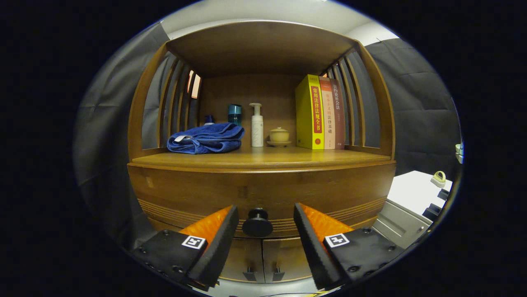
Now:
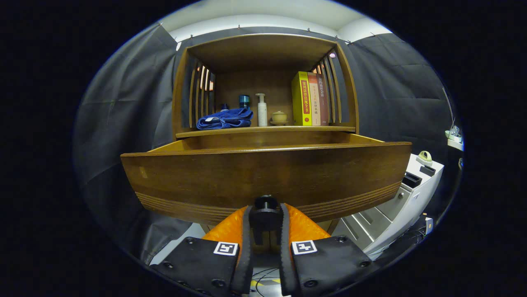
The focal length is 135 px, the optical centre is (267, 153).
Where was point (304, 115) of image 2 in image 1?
[315, 135]
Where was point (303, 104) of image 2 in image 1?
[313, 120]
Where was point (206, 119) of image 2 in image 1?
[176, 137]
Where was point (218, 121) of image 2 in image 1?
[190, 142]
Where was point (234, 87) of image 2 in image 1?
[224, 94]
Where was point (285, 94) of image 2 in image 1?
[288, 105]
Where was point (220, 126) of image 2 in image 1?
[193, 149]
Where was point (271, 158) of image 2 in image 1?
moved
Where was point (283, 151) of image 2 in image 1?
moved
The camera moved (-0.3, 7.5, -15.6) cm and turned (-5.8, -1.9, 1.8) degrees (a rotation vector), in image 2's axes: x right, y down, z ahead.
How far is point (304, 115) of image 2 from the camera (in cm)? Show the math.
Match in image 1: (315, 135)
Lens distortion: too large to triangulate
Estimated depth ≈ 54.3 cm
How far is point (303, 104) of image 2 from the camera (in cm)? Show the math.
Match in image 1: (313, 120)
Lens distortion: too large to triangulate
Estimated depth ≈ 53.2 cm
